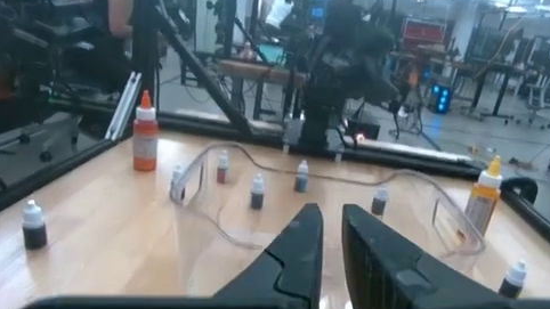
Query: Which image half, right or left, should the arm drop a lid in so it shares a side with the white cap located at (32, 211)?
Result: left
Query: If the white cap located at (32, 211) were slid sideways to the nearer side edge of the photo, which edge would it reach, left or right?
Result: left
